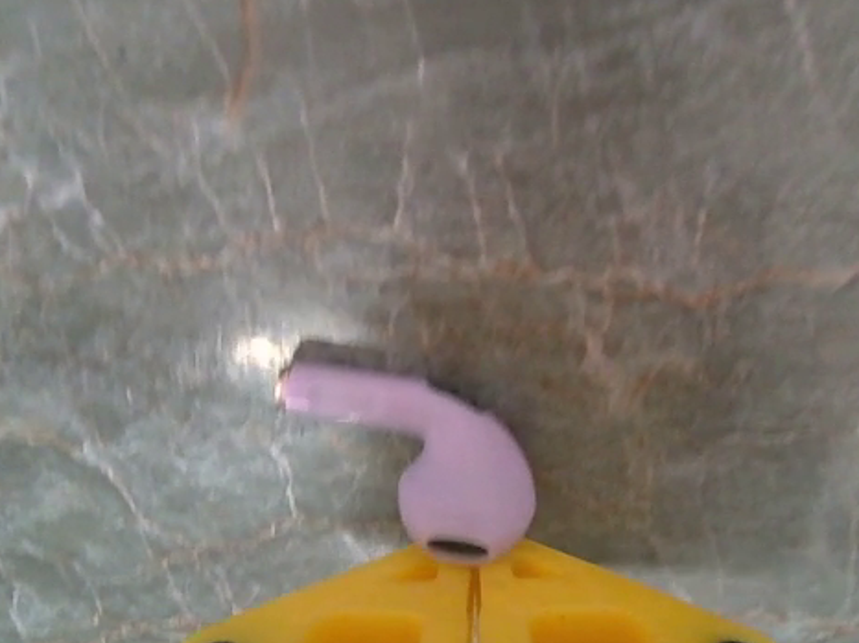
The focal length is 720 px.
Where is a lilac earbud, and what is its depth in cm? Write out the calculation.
Location: (469, 492)
Edge pixels: (346, 366), (517, 542)
Size in the image = √((517 - 346)² + (542 - 366)²) = 245 px
True size ≈ 2.9 cm
Distance = focal length × true size / size in the image = 720 × 2.9 / 245 = 8.5 cm
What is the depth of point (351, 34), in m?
0.071
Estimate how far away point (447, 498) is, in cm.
8.1
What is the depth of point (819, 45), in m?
0.067
